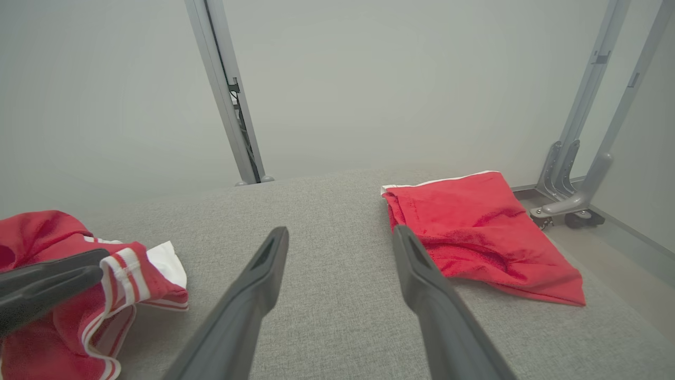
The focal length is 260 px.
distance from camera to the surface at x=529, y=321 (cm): 20.1
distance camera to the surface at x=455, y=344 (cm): 6.2
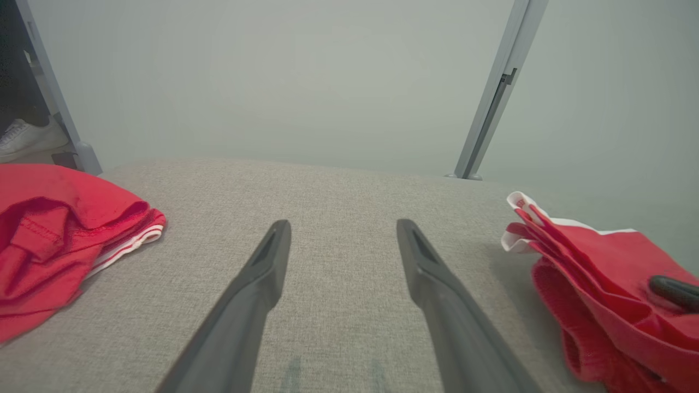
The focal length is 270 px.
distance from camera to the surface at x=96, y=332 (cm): 15.9
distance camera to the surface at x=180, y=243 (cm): 22.7
